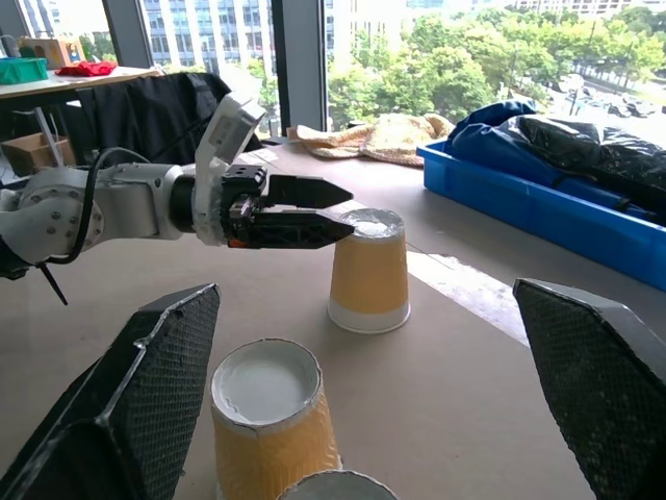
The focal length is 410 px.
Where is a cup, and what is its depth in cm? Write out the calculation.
Pixel: (272, 419)
Edges: (215, 429), (328, 408)
Apparent size = √((328 - 215)² + (429 - 408)²) = 115 px
Actual size ≈ 5.4 cm
Depth = focal length × actual size / apparent size = 410 × 5.4 / 115 = 19.3 cm
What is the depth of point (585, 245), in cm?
41.9
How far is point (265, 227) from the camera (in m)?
0.299
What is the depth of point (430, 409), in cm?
27.2
